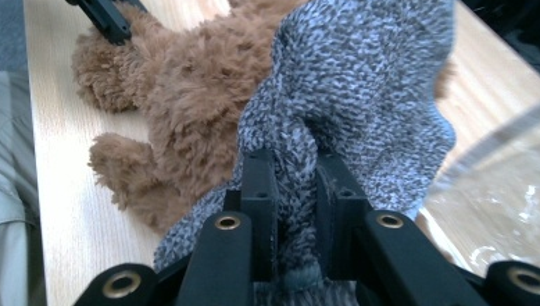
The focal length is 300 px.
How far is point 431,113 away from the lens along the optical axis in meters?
0.14

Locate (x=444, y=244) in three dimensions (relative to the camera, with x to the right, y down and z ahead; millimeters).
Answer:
(146, 76, 254)

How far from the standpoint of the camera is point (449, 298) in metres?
0.05

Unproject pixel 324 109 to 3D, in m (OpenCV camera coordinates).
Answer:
(0.018, -0.015, 0.101)

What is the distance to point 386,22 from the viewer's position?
109 millimetres

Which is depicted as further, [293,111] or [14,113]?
[14,113]

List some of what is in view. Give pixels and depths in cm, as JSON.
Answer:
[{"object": "grey knitted sock", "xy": [357, 82], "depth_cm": 10.3}]

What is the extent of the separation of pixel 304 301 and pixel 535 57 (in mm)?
2311

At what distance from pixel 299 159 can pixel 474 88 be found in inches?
15.12

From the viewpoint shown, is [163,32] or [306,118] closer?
[306,118]

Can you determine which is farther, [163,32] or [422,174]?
[163,32]

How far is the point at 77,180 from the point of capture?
0.710 ft

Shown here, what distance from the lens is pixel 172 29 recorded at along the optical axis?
320 millimetres

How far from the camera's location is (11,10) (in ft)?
3.67

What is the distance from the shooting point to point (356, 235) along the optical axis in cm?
7.5

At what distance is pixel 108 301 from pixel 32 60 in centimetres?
29.9

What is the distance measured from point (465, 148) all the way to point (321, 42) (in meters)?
0.29

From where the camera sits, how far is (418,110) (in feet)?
0.45
